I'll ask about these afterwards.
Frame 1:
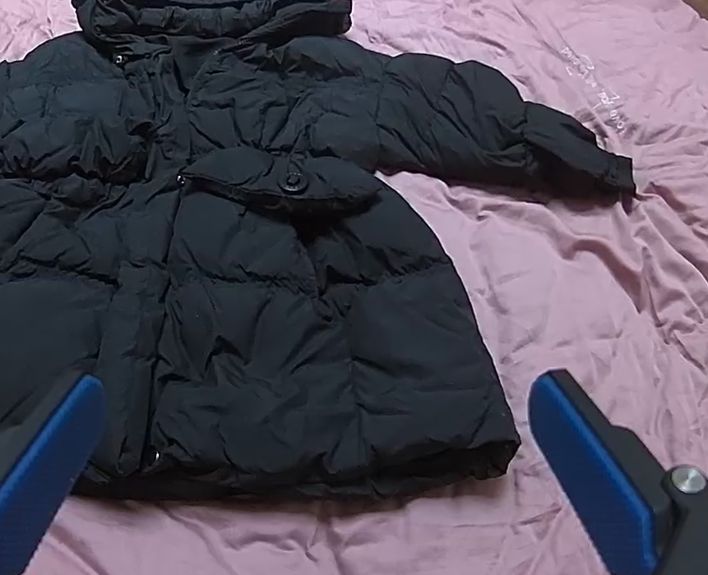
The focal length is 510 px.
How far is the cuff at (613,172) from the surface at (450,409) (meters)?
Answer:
0.430 m
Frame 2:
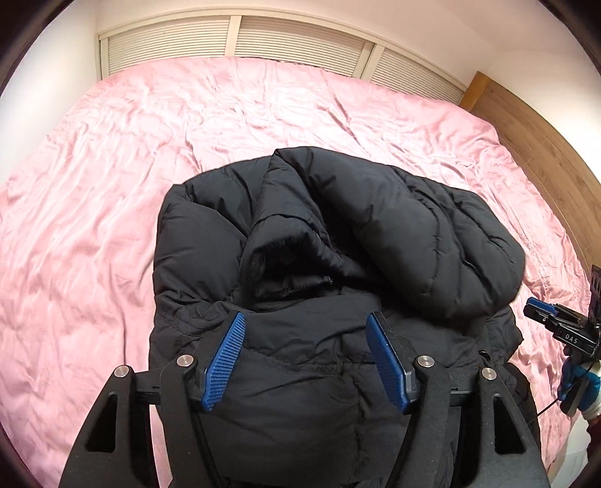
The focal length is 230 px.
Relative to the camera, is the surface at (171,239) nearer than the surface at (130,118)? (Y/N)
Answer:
Y
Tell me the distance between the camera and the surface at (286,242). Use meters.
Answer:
0.162 m
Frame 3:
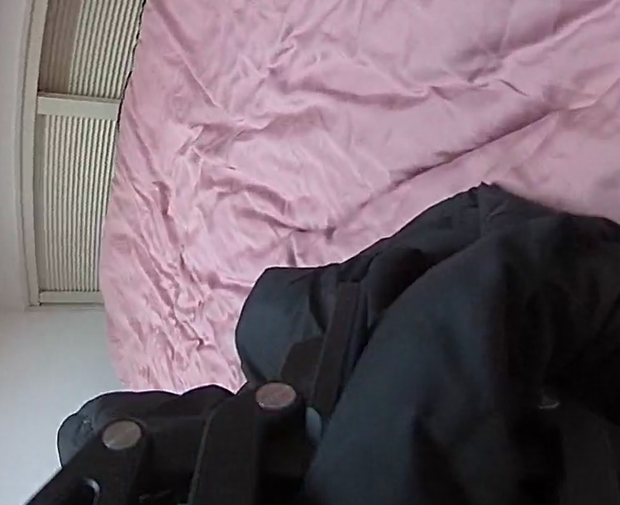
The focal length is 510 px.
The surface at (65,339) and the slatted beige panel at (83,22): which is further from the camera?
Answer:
The surface at (65,339)
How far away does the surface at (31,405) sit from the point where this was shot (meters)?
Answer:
1.419 m
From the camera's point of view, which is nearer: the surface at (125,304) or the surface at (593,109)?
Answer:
The surface at (593,109)
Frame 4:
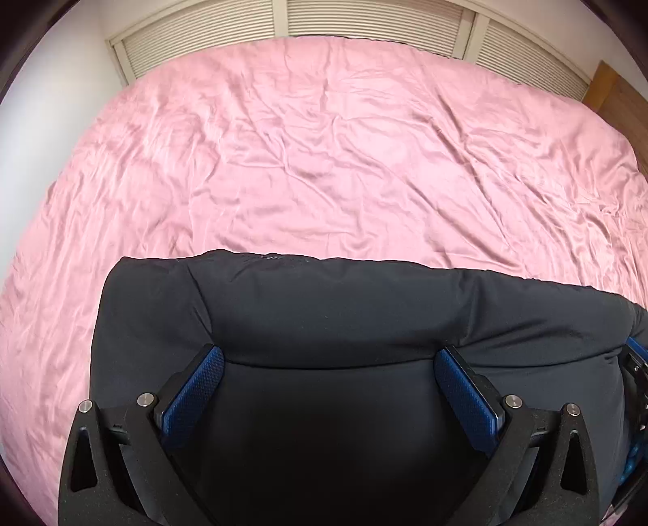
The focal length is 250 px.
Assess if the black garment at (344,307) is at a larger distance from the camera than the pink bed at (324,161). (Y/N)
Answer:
N
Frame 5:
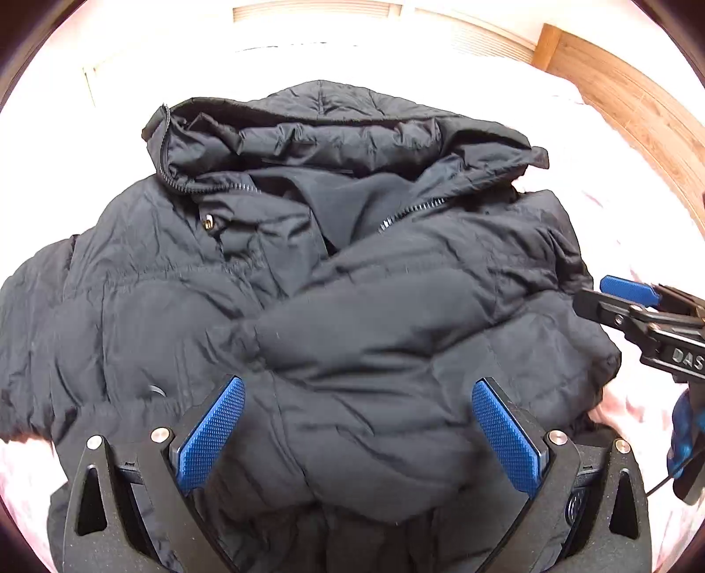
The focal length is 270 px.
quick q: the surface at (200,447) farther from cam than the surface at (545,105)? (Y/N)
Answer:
N
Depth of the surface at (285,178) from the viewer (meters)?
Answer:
0.225 m
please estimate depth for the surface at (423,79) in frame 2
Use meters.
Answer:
0.975 m
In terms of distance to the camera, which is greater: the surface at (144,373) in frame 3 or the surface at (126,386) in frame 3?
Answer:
The surface at (126,386) in frame 3
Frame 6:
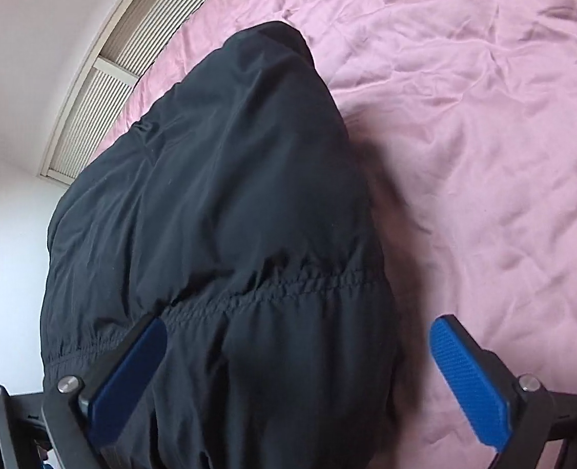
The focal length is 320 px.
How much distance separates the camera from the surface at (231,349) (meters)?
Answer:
0.139 m
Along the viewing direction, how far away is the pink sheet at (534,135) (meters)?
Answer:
0.139 m
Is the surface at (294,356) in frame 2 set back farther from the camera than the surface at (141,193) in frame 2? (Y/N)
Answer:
N
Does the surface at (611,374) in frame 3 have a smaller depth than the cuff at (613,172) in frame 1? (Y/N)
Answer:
Y
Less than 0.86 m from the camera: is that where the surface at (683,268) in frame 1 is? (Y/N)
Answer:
Y
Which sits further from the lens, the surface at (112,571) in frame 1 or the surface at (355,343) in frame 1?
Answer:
The surface at (355,343) in frame 1
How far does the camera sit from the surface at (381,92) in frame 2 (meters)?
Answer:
0.747 m
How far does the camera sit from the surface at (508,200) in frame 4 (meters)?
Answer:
0.284 m
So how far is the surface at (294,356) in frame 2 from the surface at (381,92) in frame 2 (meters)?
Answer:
0.998 m
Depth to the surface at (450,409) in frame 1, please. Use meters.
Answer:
0.388 m
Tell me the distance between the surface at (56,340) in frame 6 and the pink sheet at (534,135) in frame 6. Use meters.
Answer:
0.399 m
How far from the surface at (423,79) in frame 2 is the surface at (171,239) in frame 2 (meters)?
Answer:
1.574 m
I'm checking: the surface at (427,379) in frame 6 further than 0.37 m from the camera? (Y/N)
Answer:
N
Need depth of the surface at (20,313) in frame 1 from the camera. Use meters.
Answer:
0.364 m
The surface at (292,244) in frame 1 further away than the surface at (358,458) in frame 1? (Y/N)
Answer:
Y
